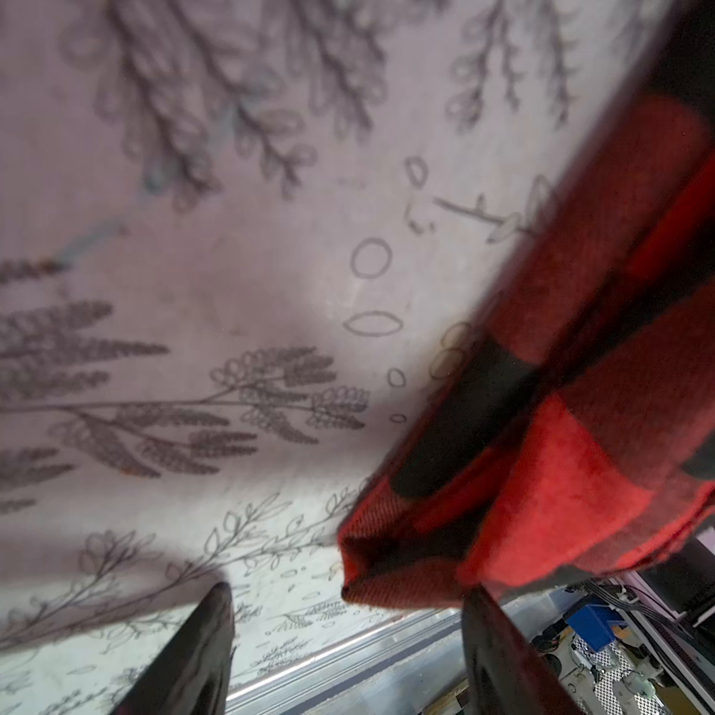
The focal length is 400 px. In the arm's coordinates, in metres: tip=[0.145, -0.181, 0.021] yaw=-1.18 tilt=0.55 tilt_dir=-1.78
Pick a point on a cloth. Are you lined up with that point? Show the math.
Cloth: pixel (709, 346)
Spot straight below the gripper: (335, 562)
Error right in the image ≈ 0.049 m
Error up in the image ≈ 0.064 m
Image right, in the arm's axes = (cos(yaw), sin(yaw)) = (cos(-1.18), sin(-1.18)) = (0.381, -0.925)
Image up, in the arm's axes = (-sin(yaw), cos(yaw)) = (0.925, 0.381)
Move = error right · image right + error up · image up = 0.049 · (0.381, -0.925) + 0.064 · (0.925, 0.381) = (0.078, -0.021) m
Target = tip + move = (0.145, -0.181) + (0.078, -0.021) = (0.223, -0.202) m
Distance to move = √(0.078² + (-0.021)²) = 0.081 m
Lined up (within 0.02 m)? 0.081 ≥ 0.02, so no
